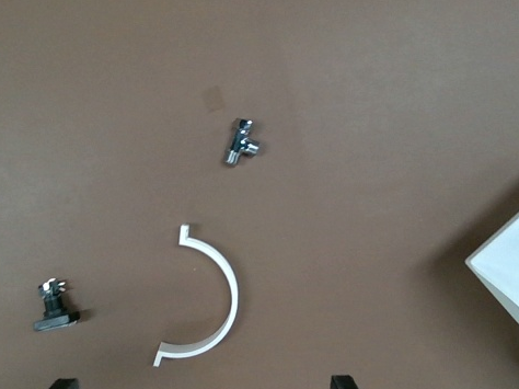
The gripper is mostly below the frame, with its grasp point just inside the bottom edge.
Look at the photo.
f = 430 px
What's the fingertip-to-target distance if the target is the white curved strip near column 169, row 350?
about 41.6 centimetres
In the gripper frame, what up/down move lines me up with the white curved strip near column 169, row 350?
down by 13.6 centimetres
